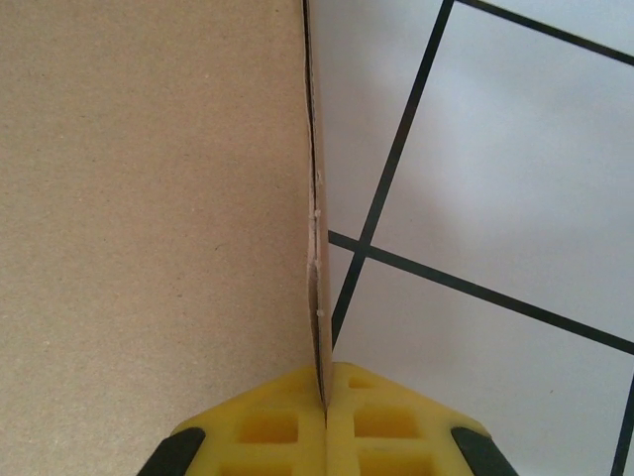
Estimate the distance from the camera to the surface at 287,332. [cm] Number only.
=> 12.2
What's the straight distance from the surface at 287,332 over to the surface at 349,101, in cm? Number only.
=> 8.0
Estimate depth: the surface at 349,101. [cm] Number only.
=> 13.5
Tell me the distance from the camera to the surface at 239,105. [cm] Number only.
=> 13.0
